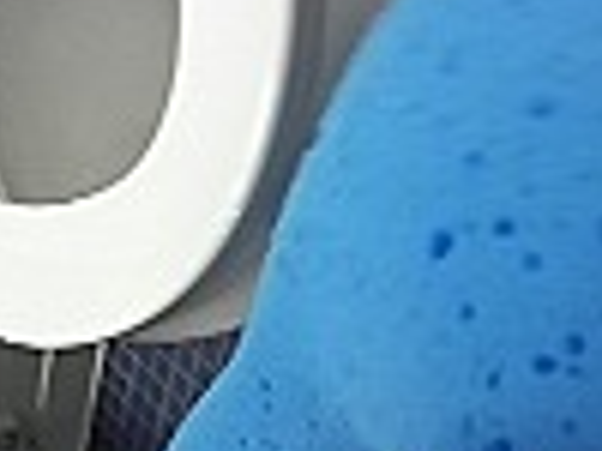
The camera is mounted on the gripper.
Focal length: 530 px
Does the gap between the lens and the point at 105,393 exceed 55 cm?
Yep.

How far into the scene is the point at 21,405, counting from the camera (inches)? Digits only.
41.6

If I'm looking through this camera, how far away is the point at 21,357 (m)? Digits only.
1.013

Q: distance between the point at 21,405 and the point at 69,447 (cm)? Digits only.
17.4

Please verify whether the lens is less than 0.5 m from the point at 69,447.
Nope.

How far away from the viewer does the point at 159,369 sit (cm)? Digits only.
100.9

